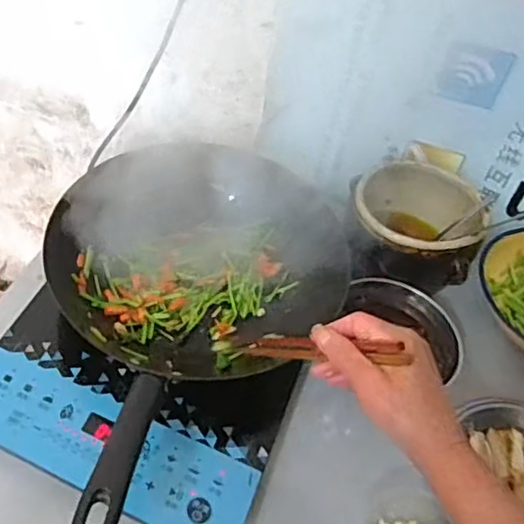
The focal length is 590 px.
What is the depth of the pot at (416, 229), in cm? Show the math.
Edges: (349, 223), (489, 223)
Real size ~ 16.6 cm
Size in pixels = 489 - 349 = 140 px
Depth = focal length * real size / size in pixels = 590 * 16.6 / 140 = 70.0 cm
